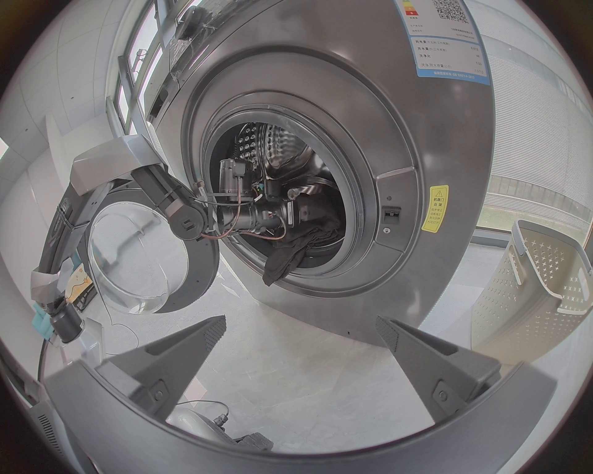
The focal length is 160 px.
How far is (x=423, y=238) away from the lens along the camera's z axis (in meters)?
0.15

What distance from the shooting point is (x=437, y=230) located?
0.459 ft

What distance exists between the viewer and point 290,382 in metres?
0.39

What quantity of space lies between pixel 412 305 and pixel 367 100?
298 millimetres

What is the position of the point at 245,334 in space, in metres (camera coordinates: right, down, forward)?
(-0.202, 0.385, 0.558)

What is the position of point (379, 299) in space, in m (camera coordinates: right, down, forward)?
(0.148, 0.112, 0.260)

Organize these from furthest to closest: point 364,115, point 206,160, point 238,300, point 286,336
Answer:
1. point 238,300
2. point 286,336
3. point 206,160
4. point 364,115

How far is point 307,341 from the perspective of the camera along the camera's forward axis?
48.8 centimetres

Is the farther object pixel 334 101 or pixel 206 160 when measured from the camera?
pixel 206 160

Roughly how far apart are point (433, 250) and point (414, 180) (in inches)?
3.54

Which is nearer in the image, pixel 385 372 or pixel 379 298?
pixel 379 298

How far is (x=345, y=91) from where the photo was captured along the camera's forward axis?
10.9cm

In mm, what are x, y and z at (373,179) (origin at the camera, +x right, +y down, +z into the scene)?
(81, -61, 155)

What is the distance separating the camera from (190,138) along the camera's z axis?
240mm

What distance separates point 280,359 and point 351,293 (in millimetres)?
378

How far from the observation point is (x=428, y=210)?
13.5 cm

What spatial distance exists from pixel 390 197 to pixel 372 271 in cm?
12.5

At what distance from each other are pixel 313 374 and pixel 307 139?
577 millimetres

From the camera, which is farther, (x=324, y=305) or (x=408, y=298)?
(x=324, y=305)

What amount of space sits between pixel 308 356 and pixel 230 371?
290 mm

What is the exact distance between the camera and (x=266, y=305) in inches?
25.44

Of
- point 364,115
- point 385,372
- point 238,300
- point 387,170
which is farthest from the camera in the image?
point 238,300

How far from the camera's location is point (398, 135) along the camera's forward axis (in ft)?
0.37
